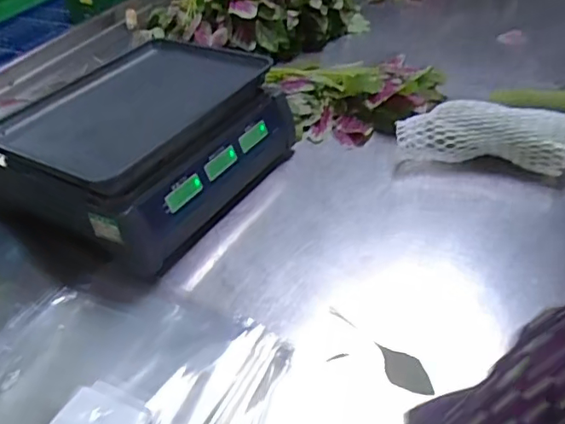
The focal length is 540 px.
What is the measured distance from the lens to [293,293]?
1.985ft

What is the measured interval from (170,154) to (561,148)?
490 mm

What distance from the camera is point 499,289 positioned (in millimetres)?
590

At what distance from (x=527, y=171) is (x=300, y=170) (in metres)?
0.31

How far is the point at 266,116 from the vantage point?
751 mm

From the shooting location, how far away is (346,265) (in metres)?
0.63

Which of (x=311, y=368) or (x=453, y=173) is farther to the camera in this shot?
(x=453, y=173)

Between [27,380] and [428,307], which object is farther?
[428,307]

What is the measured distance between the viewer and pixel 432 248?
63.9 centimetres

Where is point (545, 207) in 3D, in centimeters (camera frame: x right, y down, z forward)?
(33.3, -0.5, 68.8)

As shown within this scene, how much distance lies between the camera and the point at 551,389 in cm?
27.8

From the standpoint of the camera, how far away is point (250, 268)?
639mm

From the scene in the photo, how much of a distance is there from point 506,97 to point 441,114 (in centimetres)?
9.7

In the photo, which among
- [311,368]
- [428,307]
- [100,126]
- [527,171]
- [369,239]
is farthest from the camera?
[100,126]

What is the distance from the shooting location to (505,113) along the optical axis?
0.72 m

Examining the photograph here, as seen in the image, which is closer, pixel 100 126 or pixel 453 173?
pixel 453 173

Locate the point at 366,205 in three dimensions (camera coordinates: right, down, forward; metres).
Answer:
(0.111, -0.009, 0.720)

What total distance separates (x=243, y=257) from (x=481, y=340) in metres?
0.28

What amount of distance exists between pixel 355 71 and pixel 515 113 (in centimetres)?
29.2

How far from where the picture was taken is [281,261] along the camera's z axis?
25.45 inches

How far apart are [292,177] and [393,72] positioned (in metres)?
0.27

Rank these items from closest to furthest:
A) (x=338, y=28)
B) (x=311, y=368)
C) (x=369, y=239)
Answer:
(x=311, y=368) < (x=369, y=239) < (x=338, y=28)

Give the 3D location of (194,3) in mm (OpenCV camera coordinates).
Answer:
(-159, -377, 989)
